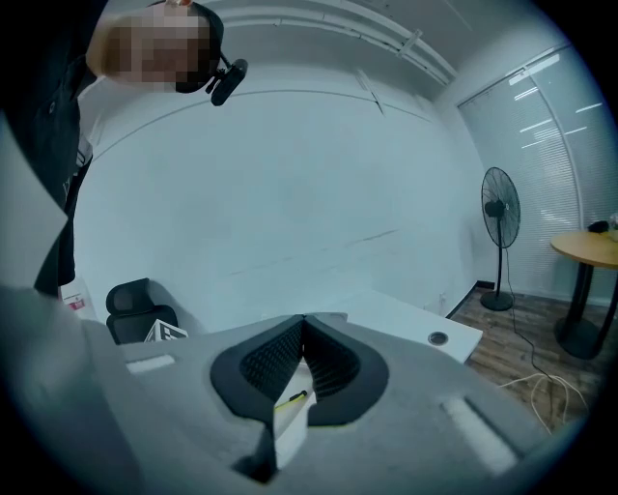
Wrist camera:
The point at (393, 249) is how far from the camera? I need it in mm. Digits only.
826

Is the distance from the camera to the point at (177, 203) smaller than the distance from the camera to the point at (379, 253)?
yes

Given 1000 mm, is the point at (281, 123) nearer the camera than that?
yes

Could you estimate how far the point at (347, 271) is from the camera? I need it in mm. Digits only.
756

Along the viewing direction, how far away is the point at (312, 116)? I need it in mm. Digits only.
716

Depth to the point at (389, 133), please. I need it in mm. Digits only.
840

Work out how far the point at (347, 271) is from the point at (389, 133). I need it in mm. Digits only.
1050

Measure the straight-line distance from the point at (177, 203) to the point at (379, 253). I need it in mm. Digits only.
1119

